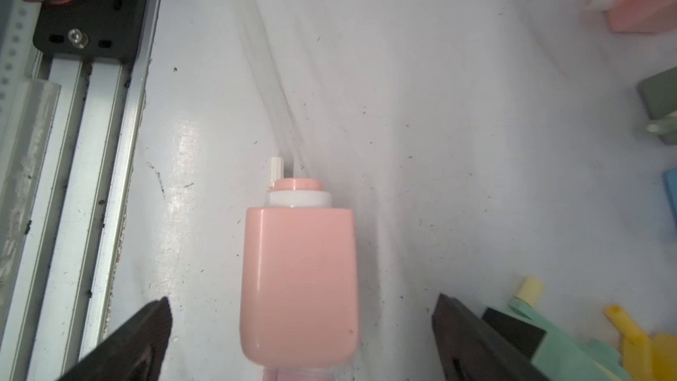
Q: you're the gripper. is the pink pencil sharpener at (299,276) less than 1 cm from your fingertips? Yes or no?
A: no
